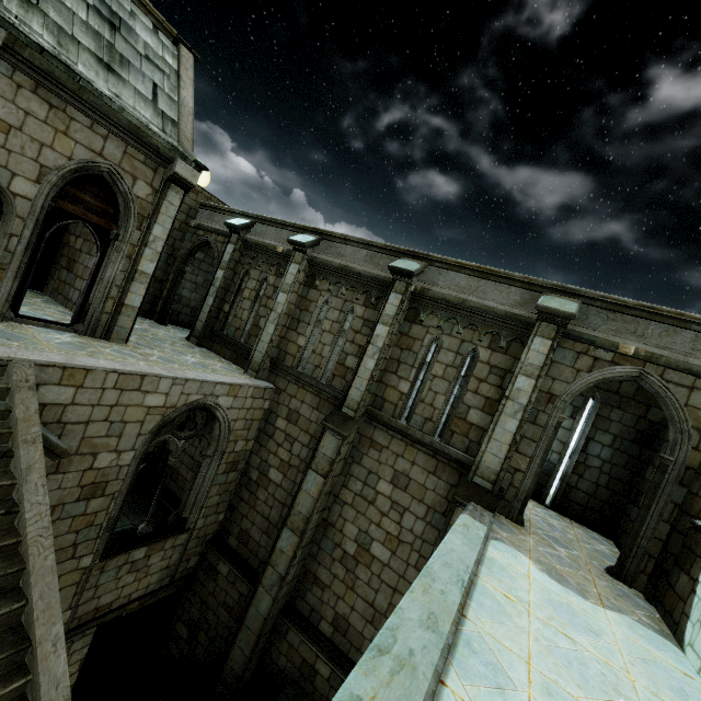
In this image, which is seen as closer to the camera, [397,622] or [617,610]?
[397,622]

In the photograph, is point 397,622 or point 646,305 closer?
point 397,622

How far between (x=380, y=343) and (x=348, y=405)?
1910mm

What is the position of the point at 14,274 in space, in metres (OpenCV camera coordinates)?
(-6.63, -1.50, 6.92)

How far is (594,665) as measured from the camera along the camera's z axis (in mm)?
3832

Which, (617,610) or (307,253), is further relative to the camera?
(307,253)

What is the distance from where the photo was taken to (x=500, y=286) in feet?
28.3

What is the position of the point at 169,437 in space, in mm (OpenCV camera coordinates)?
(-4558, 2189, 8812)

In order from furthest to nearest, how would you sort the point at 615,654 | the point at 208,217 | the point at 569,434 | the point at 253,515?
the point at 208,217
the point at 253,515
the point at 569,434
the point at 615,654

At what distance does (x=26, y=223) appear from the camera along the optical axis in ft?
22.1

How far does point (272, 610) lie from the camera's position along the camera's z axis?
907 cm

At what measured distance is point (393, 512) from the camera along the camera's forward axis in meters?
8.92

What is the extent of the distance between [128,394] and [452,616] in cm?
700

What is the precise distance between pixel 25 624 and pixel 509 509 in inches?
317

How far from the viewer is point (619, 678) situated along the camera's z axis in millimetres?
3785

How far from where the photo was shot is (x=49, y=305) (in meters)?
9.92

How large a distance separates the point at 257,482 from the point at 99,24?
12.0m

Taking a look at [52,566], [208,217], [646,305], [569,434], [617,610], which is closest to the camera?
[52,566]

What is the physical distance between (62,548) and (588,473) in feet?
42.2

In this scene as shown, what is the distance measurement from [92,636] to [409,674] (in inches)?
404

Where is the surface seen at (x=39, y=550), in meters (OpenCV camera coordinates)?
(-4.01, 2.58, 4.53)

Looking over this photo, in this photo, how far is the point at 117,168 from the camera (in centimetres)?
770

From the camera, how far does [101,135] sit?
23.9 ft
